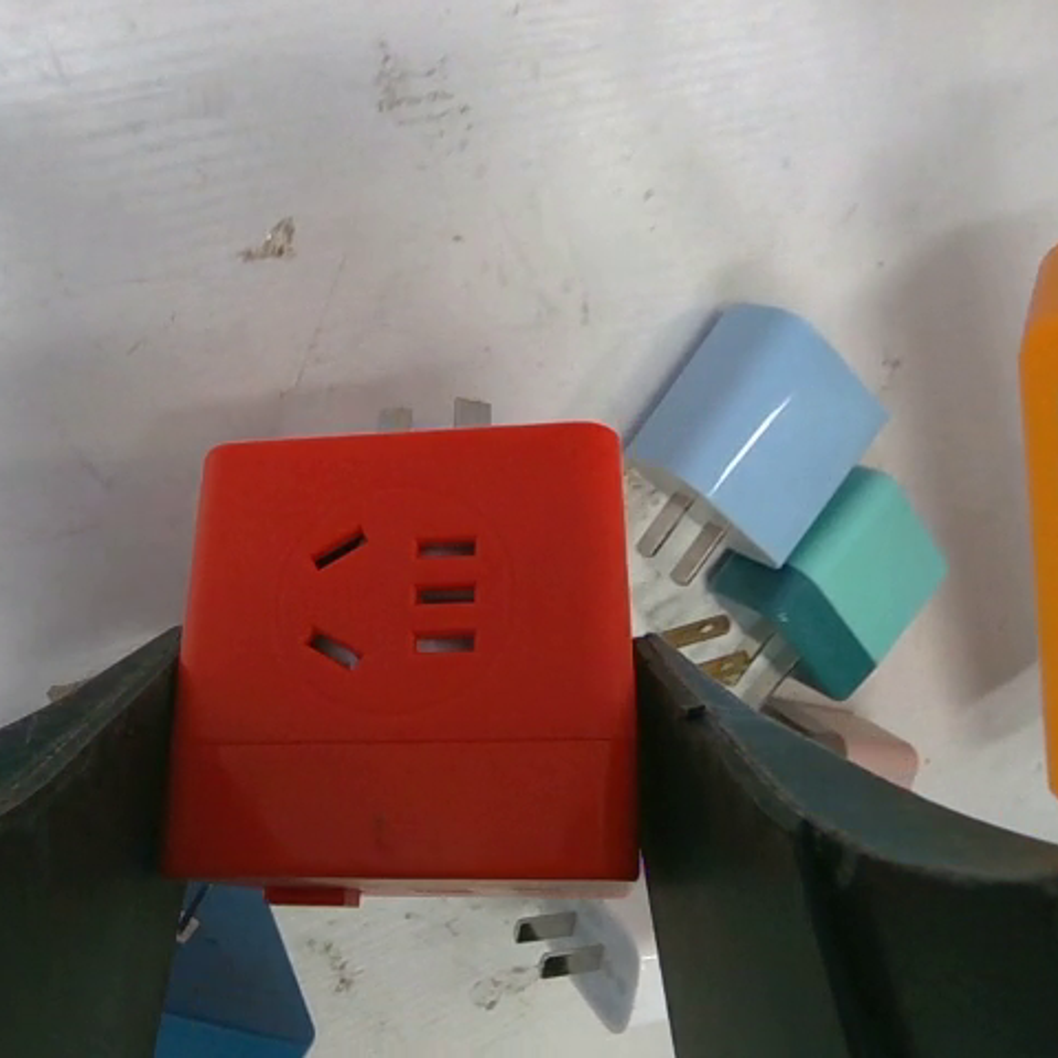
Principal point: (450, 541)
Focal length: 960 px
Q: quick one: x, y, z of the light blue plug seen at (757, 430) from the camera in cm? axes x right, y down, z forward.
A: (6.3, -2.3, 19.7)
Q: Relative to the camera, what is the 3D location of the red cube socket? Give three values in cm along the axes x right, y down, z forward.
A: (-0.5, 2.3, 11.4)
